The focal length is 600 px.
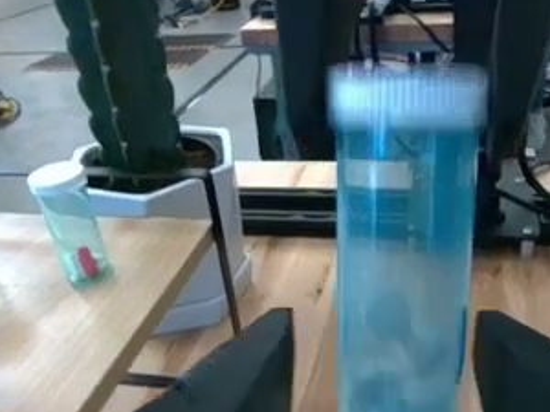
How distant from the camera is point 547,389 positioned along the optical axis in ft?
0.238

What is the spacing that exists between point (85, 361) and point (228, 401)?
22.0cm

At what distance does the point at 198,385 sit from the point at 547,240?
54.1 cm

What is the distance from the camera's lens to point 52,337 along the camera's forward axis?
0.287 meters

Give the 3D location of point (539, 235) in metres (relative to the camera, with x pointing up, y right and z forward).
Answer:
(-0.028, 0.252, 0.540)

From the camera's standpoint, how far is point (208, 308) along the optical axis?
0.499 metres

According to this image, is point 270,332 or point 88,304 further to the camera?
point 88,304

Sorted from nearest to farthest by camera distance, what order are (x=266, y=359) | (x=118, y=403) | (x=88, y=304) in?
(x=266, y=359) < (x=88, y=304) < (x=118, y=403)

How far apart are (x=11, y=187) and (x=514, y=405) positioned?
311.0cm

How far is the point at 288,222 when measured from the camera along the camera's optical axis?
0.618 metres

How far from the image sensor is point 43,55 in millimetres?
5060

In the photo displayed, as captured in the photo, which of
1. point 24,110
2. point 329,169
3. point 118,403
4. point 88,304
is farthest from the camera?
point 24,110

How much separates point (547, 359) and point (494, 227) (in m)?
0.495

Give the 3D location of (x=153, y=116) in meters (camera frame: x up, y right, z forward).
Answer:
(0.064, -0.086, 0.445)

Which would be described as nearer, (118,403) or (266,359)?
(266,359)

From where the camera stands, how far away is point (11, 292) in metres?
0.324

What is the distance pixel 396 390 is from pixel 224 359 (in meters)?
0.037

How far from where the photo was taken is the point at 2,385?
0.861 feet

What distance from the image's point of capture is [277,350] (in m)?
0.085

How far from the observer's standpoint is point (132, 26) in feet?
1.346

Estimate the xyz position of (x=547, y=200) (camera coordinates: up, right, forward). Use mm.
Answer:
(6, 268, 559)

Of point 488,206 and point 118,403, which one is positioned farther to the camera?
point 488,206

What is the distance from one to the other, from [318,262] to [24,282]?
299 mm
